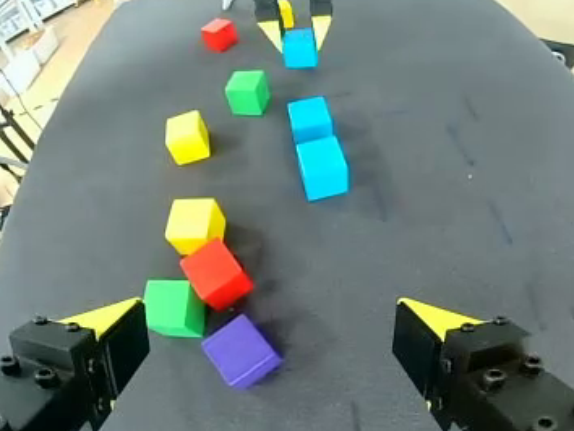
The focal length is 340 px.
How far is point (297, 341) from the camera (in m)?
0.190
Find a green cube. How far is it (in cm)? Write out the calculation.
Position in the image: (248, 86)
Edges: (226, 93), (268, 93)
Size in pixels = 268 - 226 = 42 px
Real size ~ 3.8 cm
Depth = focal length * real size / size in pixels = 340 * 3.8 / 42 = 30.8 cm
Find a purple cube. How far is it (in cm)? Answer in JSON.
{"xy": [237, 349], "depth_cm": 16.4}
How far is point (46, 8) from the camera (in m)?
3.339
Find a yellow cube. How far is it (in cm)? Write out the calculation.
Position in the image: (187, 140)
Edges: (180, 116), (194, 161)
Size in pixels = sqrt((194 - 180)**2 + (161 - 116)**2) = 47 px
Real size ~ 4.1 cm
Depth = focal length * real size / size in pixels = 340 * 4.1 / 47 = 29.7 cm
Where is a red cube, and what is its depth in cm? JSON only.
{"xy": [216, 276], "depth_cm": 19.1}
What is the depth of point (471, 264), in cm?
19.6
